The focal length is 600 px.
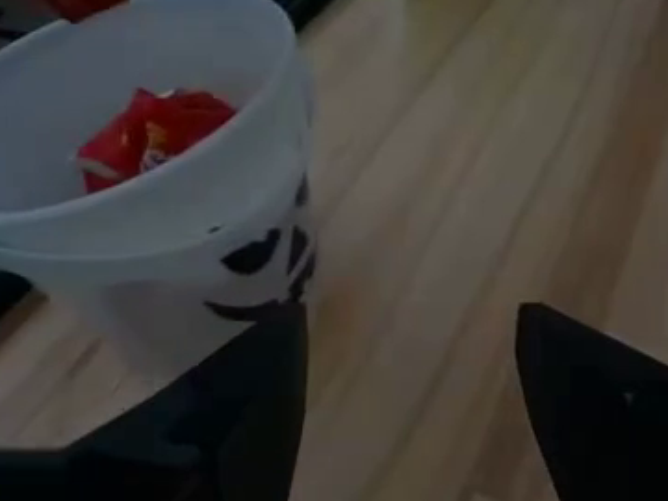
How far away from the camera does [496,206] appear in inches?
11.59

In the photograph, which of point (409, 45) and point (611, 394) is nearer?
point (611, 394)

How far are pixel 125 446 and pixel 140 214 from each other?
132mm

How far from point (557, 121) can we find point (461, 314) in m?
0.140

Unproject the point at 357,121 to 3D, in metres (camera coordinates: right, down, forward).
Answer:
(0.015, -0.079, 0.367)

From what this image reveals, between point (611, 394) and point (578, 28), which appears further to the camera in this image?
point (578, 28)

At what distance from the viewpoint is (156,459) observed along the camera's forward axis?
57mm

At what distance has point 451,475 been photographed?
21.3cm

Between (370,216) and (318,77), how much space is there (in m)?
0.148

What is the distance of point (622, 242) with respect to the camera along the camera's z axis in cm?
26.2

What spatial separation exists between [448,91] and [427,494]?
9.65 inches

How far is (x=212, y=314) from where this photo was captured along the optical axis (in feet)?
0.772

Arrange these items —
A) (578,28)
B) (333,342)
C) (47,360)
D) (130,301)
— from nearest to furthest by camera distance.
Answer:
1. (130,301)
2. (333,342)
3. (47,360)
4. (578,28)

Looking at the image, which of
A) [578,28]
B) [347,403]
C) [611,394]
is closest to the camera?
[611,394]

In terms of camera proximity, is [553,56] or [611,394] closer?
[611,394]

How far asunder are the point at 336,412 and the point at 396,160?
15.2 centimetres

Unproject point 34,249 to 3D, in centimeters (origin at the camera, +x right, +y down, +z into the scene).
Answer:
(-8.9, 0.0, 18.3)

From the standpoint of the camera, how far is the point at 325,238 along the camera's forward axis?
1.001ft

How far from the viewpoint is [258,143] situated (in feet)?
0.649

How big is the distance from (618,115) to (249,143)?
226mm

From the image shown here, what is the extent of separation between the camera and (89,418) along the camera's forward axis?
0.264 m

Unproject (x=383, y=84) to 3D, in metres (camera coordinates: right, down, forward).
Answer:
(0.032, -0.109, 0.388)

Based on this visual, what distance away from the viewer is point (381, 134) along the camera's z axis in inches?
13.90
